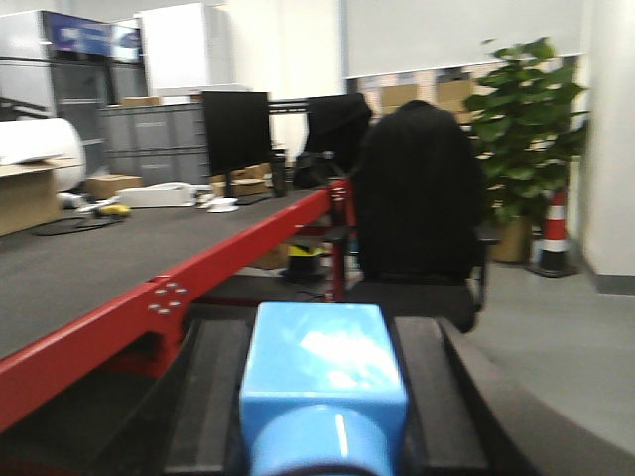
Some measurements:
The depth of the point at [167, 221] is 6.0 feet.
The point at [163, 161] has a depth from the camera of 8.4 feet.
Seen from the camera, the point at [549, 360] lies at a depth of 6.9 feet.
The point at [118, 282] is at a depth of 3.9 feet.
